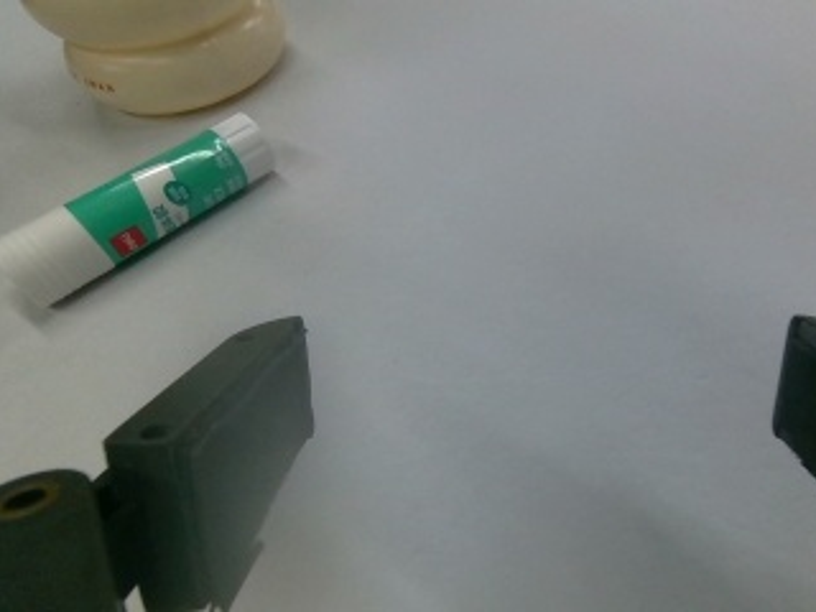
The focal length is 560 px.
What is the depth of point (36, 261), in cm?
17.7
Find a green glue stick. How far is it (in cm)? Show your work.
Pixel: (110, 223)
Edges: (117, 179), (153, 243)
Size in the image = √((153 − 117)² + (243 − 179)²) = 73 px
Real size ≈ 2.4 cm
Depth = focal length × real size ÷ size in the image = 560 × 2.4 ÷ 73 = 18.4 cm
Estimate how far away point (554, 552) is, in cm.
13.1
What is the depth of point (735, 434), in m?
0.145
